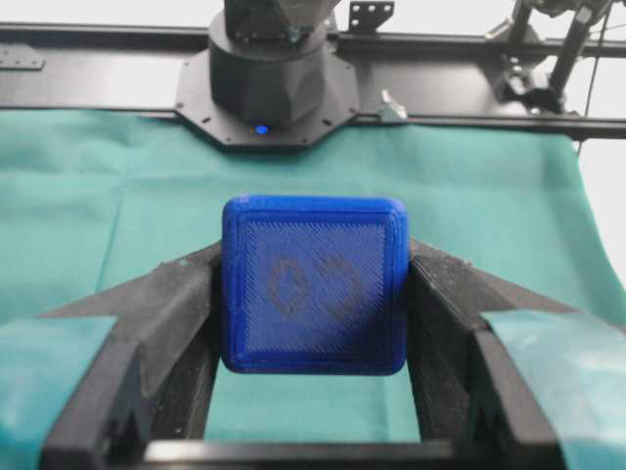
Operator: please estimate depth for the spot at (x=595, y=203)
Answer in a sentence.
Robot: The distance from the camera to the spot at (x=595, y=203) is 24.8 in.
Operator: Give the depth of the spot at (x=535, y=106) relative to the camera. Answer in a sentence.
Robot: In this image, the depth of the spot at (x=535, y=106) is roughly 28.9 in.
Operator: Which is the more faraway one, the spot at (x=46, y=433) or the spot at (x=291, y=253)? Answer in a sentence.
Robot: Of the spot at (x=46, y=433) and the spot at (x=291, y=253), the camera is farther from the spot at (x=291, y=253).
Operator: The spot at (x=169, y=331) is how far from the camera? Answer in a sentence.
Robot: In this image, the depth of the spot at (x=169, y=331) is roughly 4.4 in.
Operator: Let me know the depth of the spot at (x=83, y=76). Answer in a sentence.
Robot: As far as I can tell, the spot at (x=83, y=76) is 28.9 in from the camera.
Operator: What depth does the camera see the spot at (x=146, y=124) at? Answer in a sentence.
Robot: The z-distance from the camera to the spot at (x=146, y=124) is 26.2 in.
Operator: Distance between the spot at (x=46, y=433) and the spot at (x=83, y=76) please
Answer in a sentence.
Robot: Measured in 3D, the distance from the spot at (x=46, y=433) to the spot at (x=83, y=76) is 28.2 in.
